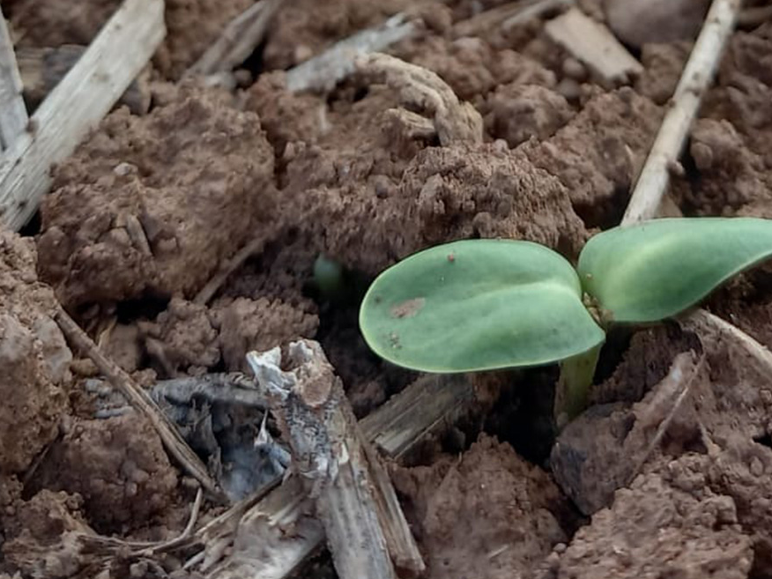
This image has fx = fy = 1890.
Of the two, the seedling at (559, 293) and the small root at (426, 97), which is closest to the camera?
seedling
Which is closer to where the photo was taken from, the point at (504, 27) or the point at (67, 429)?
point at (67, 429)
Where along the depth axis is the point at (382, 9), counting from the camera? In centimeters, please. Round it. Just the number.
26
Say how far the seedling at (559, 293) is from the small root at (426, 97). In centimeters, please. Round it. Just the number.
4
Checking: how far is the point at (499, 63) from my camera right now? In centimeters, please. Round it. Just the number.
25
The point at (504, 27) is how far from the point at (499, 63)? In centimeters, please. Round it. Just the number.
1
The point at (382, 9) and the point at (67, 429): distance? In centimeters, please. Round it. Just the number.
8
